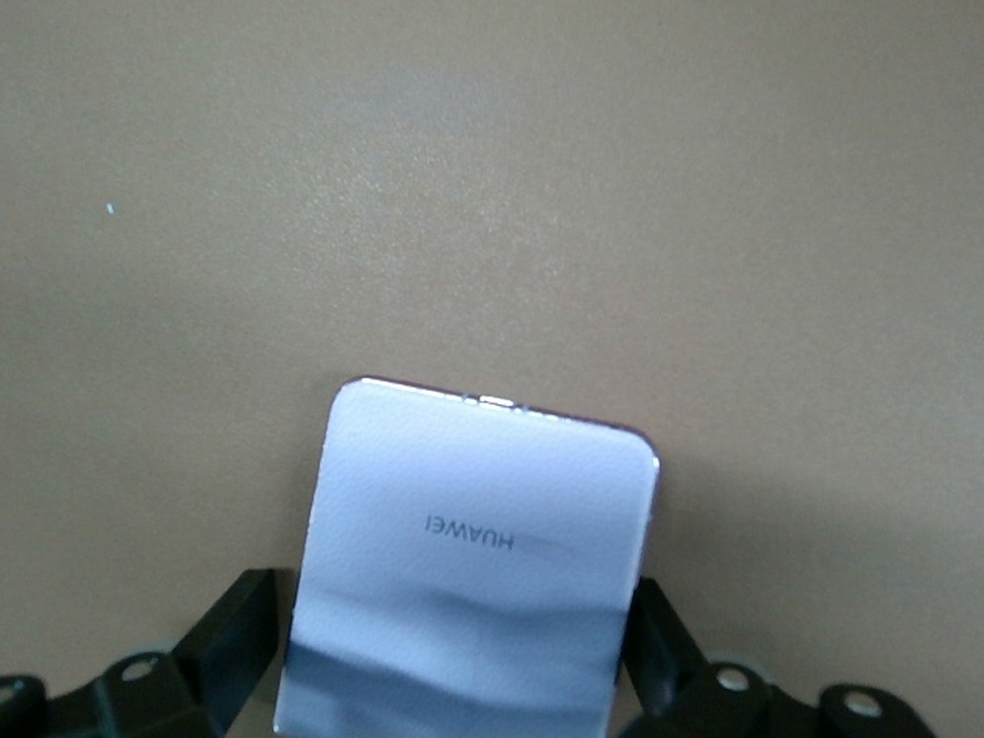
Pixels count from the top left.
How far is the phone from the end of the gripper fingers? Measure in millimetres. 43
